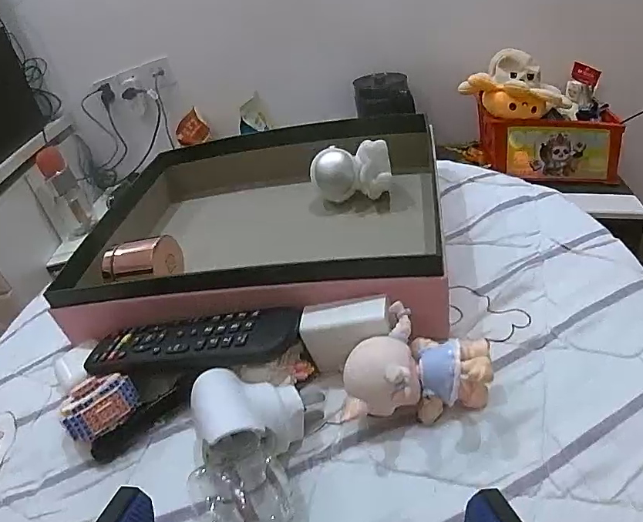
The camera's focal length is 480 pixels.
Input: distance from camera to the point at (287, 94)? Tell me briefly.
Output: Along the camera's viewing axis, the point at (287, 94) is 47.8 inches out.
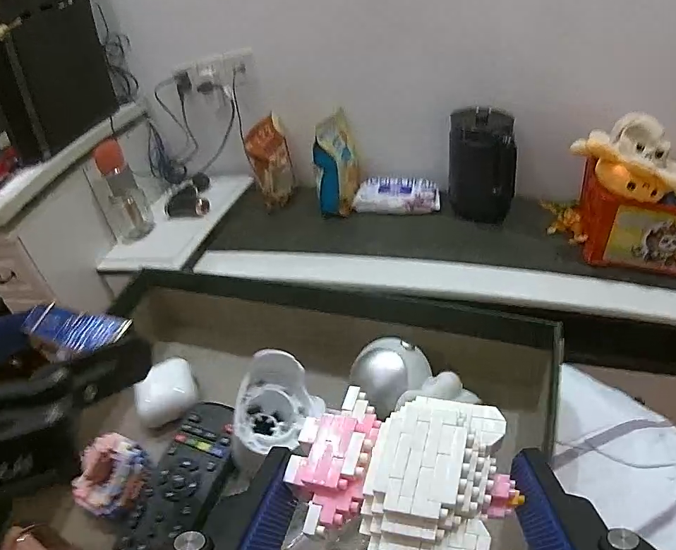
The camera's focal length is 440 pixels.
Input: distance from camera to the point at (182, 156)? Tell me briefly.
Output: Along the camera's viewing axis, the point at (182, 156) is 46.6 inches out.
